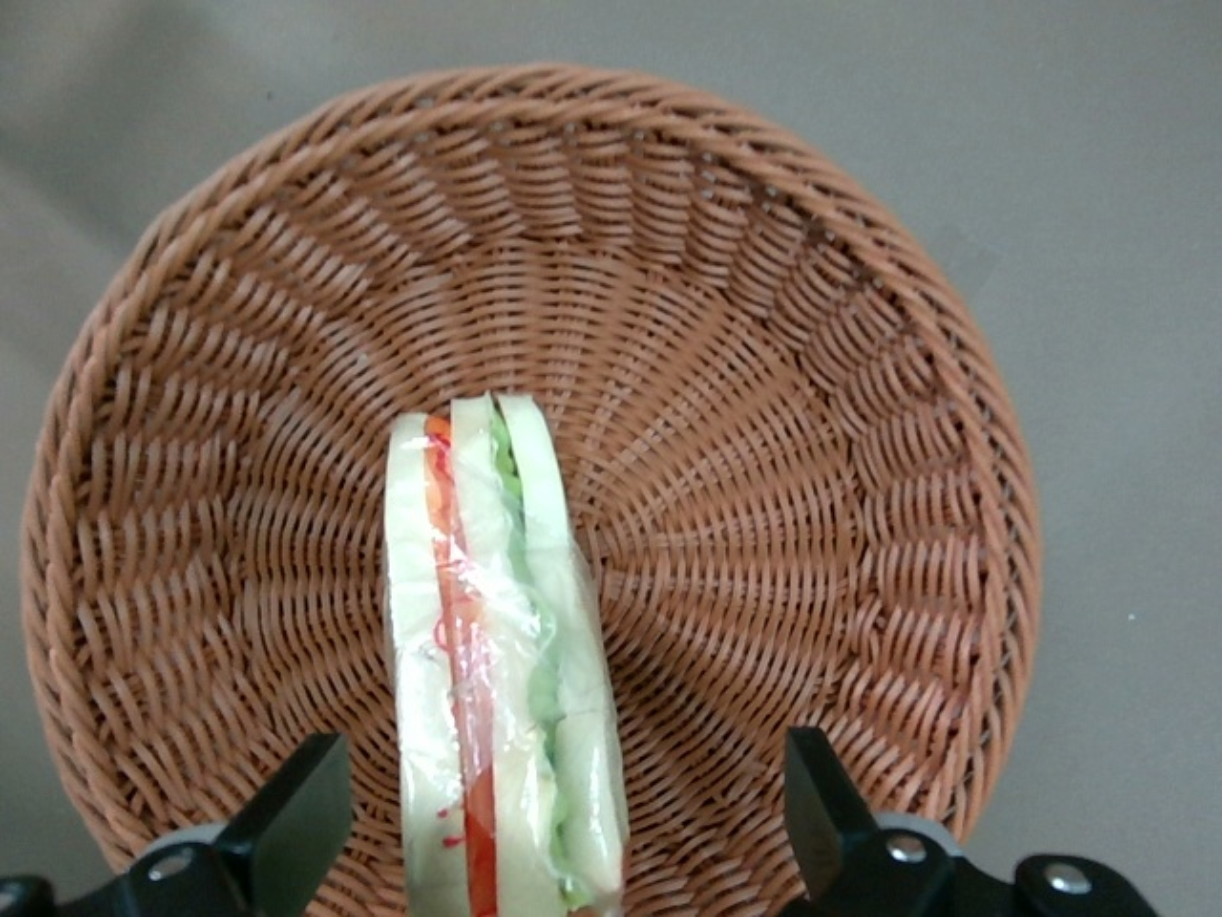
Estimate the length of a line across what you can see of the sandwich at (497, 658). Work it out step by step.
Actual size ≈ 5.1 cm
Edge pixels: (391, 666), (602, 651)
Size in pixels = √((602 - 391)² + (666 - 651)²) = 212 px
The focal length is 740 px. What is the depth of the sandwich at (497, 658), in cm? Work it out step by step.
Depth = focal length × actual size / size in pixels = 740 × 5.1 / 212 = 17.8 cm
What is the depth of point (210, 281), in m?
0.22
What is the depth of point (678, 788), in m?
0.26
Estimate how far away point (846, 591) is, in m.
0.26
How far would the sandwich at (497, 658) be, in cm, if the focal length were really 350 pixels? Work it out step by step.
Depth = focal length × actual size / size in pixels = 350 × 5.1 / 212 = 8.4 cm
